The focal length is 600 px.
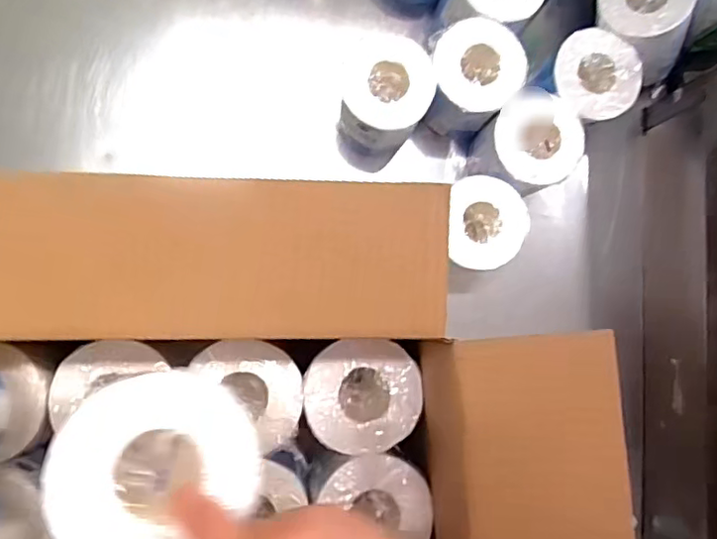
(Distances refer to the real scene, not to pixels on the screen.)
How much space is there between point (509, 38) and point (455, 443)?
436mm

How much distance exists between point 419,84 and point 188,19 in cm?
29.2

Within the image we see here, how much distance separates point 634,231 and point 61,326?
0.659 metres

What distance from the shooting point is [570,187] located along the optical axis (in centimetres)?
72.1

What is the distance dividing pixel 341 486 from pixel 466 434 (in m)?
0.140

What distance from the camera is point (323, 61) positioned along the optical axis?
73.0 centimetres

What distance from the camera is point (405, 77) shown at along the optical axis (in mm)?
625

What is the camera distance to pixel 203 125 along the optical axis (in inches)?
29.44

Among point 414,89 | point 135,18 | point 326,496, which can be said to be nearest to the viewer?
point 326,496

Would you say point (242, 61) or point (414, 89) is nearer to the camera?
point (414, 89)

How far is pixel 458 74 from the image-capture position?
0.631 metres

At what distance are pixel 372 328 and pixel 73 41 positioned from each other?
21.22 inches

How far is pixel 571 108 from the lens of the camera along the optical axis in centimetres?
64.1

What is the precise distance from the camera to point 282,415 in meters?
0.486

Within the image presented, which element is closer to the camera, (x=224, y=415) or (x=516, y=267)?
(x=224, y=415)

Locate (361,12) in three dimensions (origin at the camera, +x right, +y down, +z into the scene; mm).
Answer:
(5, -330, 784)

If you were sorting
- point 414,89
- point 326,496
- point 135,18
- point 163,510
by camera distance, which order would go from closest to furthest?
point 163,510 < point 326,496 < point 414,89 < point 135,18

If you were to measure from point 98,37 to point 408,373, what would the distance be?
1.747 ft

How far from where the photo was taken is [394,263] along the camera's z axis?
1.313 ft

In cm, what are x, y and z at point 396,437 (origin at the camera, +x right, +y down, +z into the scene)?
(3.1, 13.8, 49.1)

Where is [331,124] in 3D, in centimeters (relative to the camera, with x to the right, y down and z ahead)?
(-3.4, -18.2, 76.2)

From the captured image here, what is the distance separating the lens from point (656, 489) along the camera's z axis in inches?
28.72

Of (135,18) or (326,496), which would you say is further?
(135,18)
